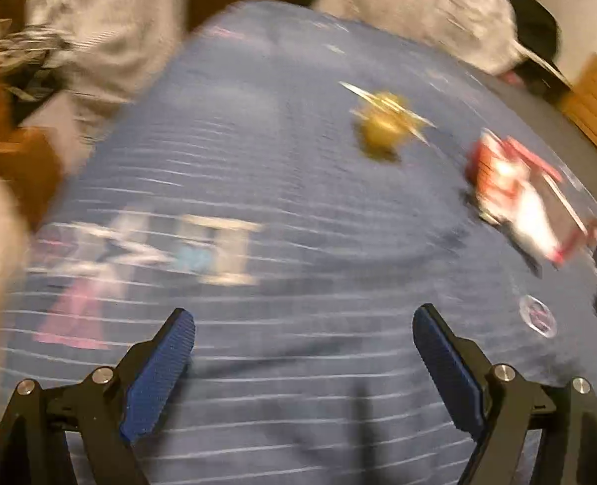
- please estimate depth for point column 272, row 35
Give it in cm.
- approximately 52.8 centimeters
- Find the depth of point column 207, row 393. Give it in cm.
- approximately 12.2 centimeters
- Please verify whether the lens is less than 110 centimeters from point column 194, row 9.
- no
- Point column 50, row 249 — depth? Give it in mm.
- approximately 142 millimeters
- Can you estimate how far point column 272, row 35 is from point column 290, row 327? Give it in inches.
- approximately 23.8 inches
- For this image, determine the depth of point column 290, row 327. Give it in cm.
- approximately 15.6 centimeters
